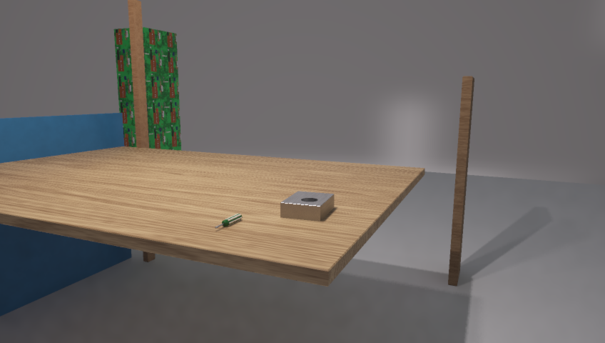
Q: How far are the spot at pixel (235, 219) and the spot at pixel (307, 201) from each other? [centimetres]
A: 17.4
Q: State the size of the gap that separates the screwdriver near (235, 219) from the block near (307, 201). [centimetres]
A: 9.1
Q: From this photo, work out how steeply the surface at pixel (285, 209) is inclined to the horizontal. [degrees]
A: 90
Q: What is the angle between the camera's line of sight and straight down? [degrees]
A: 80
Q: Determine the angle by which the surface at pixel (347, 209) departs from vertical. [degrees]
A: 90
